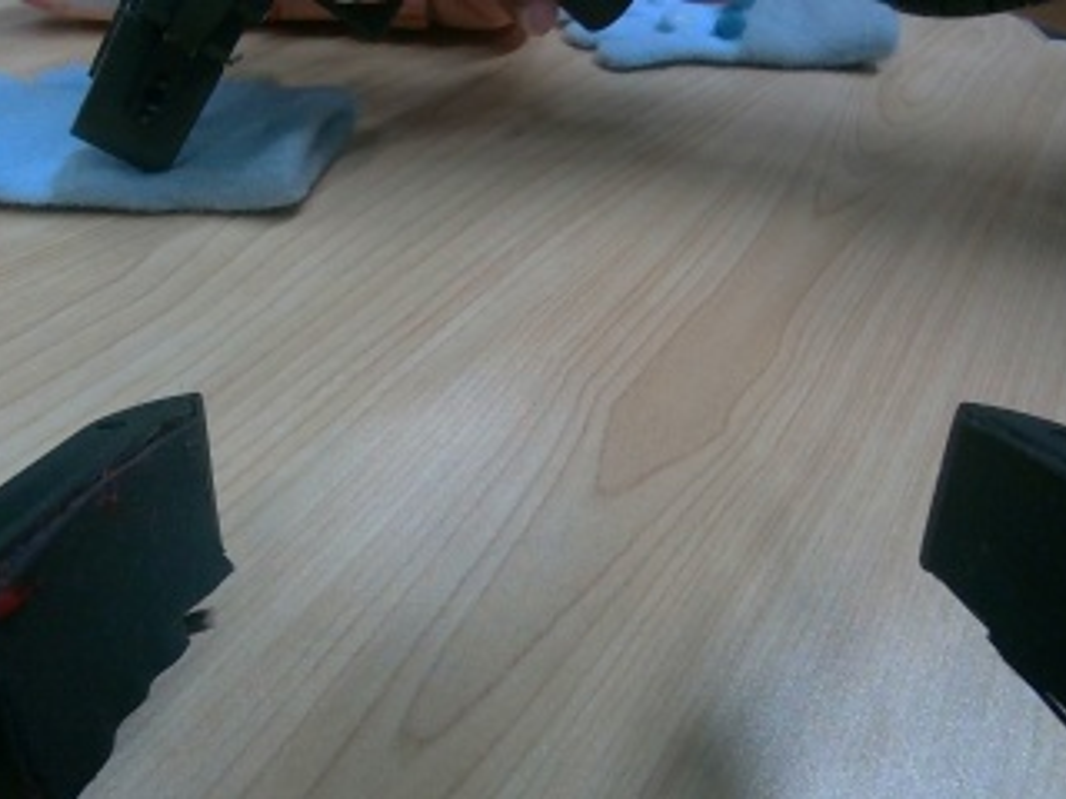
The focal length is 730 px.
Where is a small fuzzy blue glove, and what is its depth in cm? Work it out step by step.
Pixel: (794, 34)
Edges: (564, 34), (897, 34)
Size in the image = 897 - 564 = 333 px
True size ≈ 13.2 cm
Depth = focal length · true size / size in the image = 730 · 13.2 / 333 = 28.9 cm
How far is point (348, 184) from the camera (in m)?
0.212
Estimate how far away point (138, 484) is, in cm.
6.8
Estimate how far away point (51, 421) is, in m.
0.148
